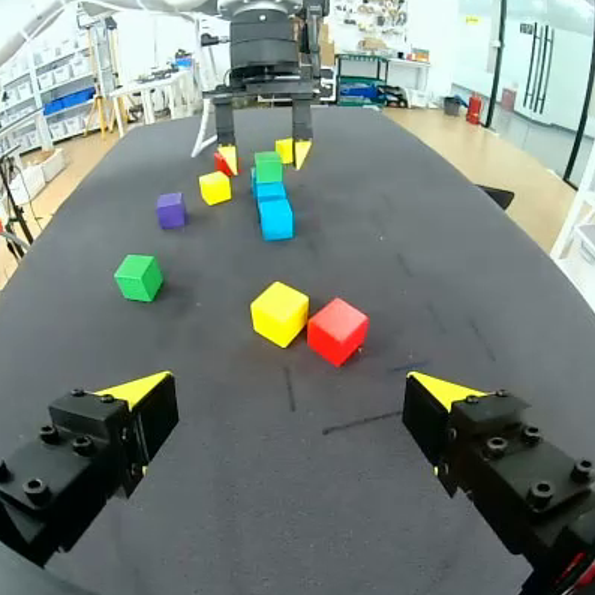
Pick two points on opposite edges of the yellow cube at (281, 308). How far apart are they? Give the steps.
Real size ≈ 4.2 cm
Endpoints: (265, 338), (293, 288)
Size in the image = √((293 − 265)² + (338 − 288)²) = 57 px
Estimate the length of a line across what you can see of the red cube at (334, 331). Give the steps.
Real size ≈ 4.0 cm
Endpoints: (319, 354), (352, 308)
Size in the image = √((352 − 319)² + (354 − 308)²) = 57 px
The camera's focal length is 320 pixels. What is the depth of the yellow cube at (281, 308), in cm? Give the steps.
Distance from the camera = focal length × real size / size in the image = 320 × 4.2 / 57 = 23.6 cm
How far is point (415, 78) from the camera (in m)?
4.307
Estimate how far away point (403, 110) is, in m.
4.114
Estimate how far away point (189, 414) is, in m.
0.184
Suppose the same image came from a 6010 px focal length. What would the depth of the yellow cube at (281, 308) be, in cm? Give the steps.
Distance from the camera = focal length × real size / size in the image = 6010 × 4.2 / 57 = 442.8 cm
